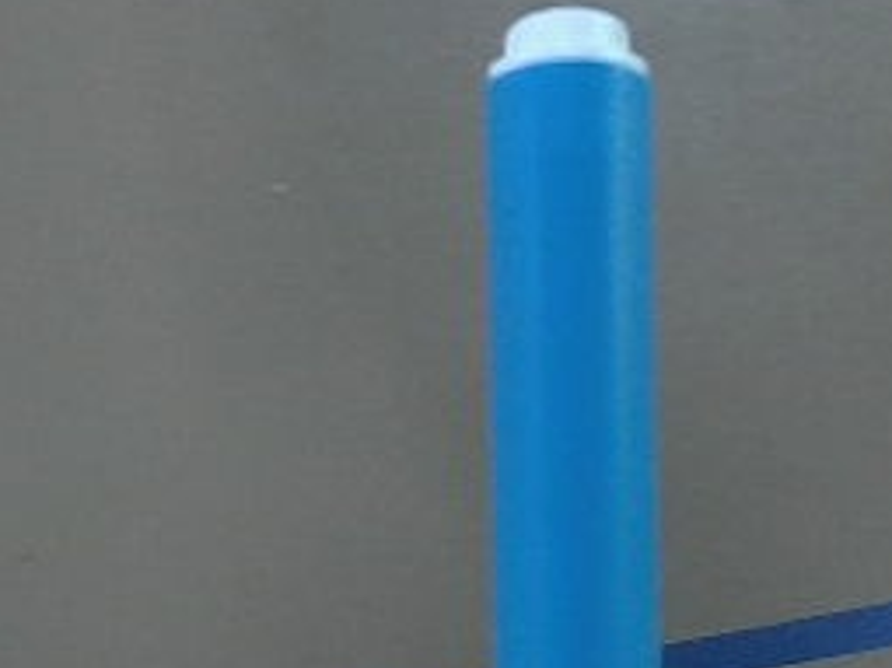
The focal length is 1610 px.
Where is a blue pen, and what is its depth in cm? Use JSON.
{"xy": [568, 89], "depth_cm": 13.8}
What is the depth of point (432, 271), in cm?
41.3
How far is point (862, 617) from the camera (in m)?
0.379
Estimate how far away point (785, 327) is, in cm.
39.3
